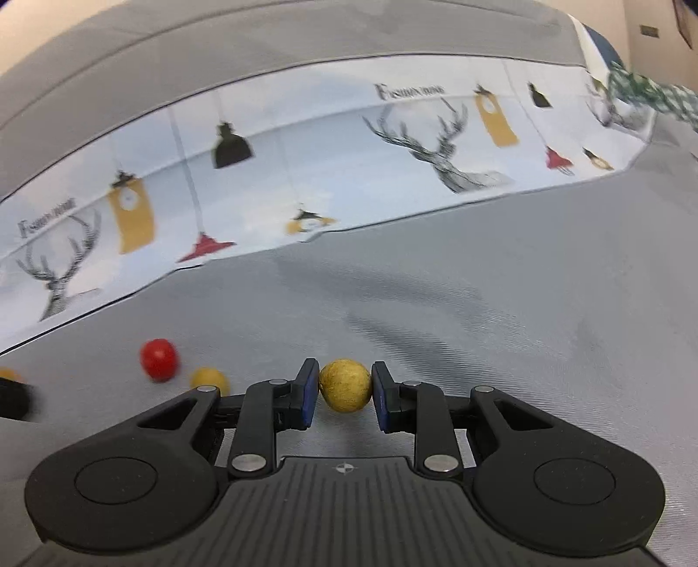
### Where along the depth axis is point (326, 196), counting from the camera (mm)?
About 423 mm from the camera.

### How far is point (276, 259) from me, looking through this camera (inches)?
Somewhere near 12.4 in.

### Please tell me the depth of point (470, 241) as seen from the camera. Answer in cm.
Maybe 30.2 cm.

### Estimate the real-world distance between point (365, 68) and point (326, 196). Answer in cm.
Somewhere around 21.8 cm.

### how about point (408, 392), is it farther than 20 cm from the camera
no

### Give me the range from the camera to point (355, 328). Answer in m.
0.225 m.

